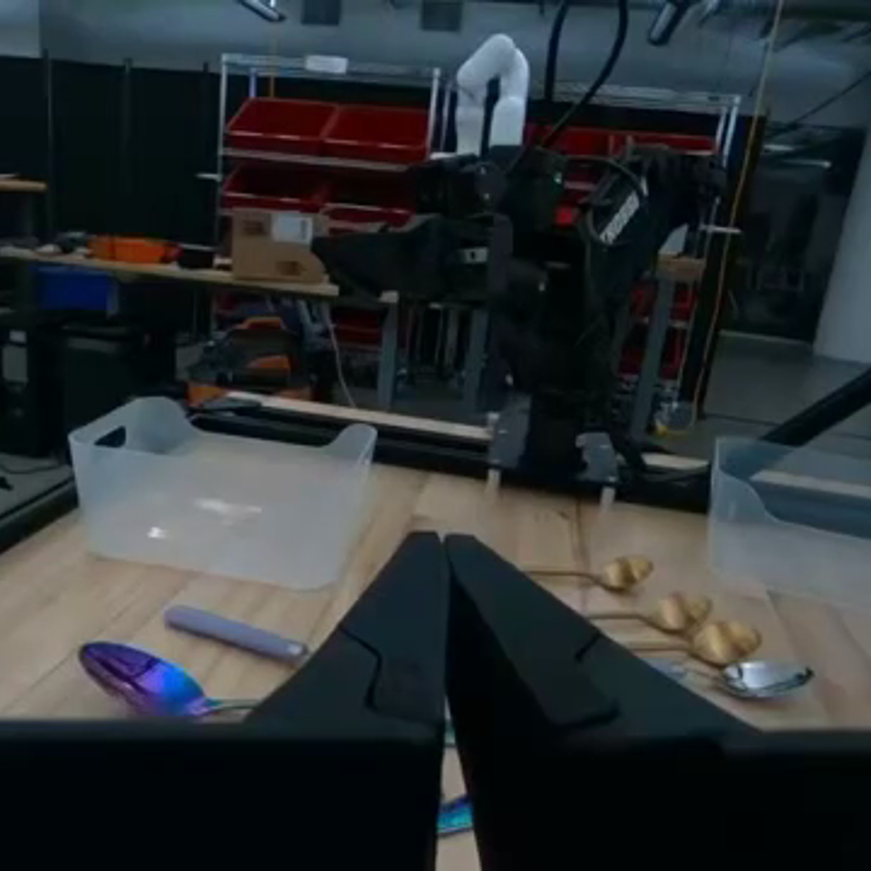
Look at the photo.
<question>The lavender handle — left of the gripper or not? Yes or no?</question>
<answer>Yes.</answer>
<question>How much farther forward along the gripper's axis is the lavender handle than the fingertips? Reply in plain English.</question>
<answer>304 millimetres in the pointing direction.</answer>
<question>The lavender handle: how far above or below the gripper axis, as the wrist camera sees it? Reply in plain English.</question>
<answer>It's 201 millimetres down.</answer>
